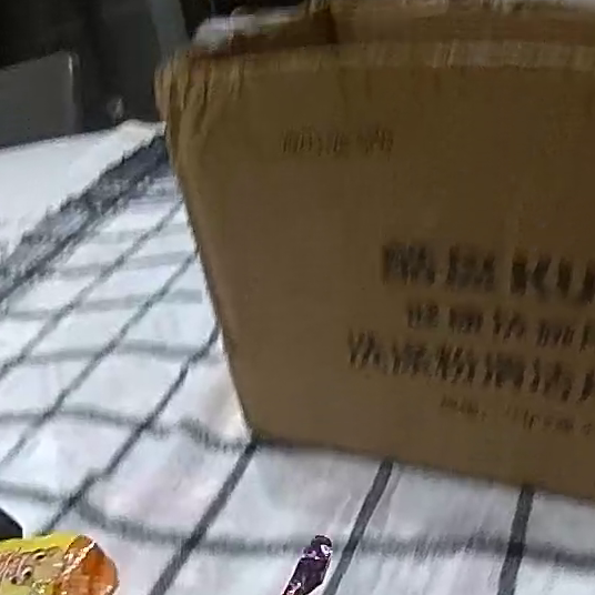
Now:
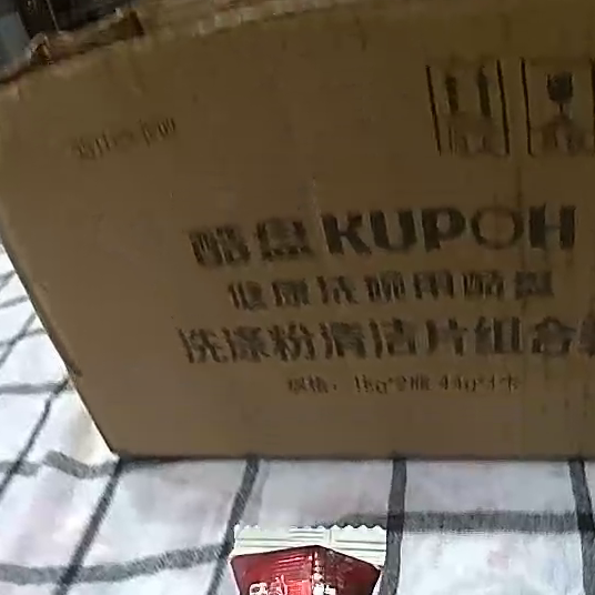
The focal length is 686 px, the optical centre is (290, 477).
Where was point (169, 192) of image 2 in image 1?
[372, 202]
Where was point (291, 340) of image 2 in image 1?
[454, 362]
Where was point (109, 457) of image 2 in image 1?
[243, 435]
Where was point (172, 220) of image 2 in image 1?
[369, 228]
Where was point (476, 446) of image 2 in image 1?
out of view
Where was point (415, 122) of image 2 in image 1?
out of view
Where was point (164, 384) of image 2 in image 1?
[320, 378]
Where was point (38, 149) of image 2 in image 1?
[248, 133]
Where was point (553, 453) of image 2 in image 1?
out of view
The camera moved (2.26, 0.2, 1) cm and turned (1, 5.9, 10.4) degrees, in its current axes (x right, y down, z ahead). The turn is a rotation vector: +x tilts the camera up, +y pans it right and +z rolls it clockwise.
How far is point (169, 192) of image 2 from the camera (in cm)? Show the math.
Match in image 1: (372, 202)
Lens distortion: too large to triangulate
Depth by eye ≈ 16.8 cm
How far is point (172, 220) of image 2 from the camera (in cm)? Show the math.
Match in image 1: (369, 228)
Lens distortion: too large to triangulate
Depth by eye ≈ 17.5 cm
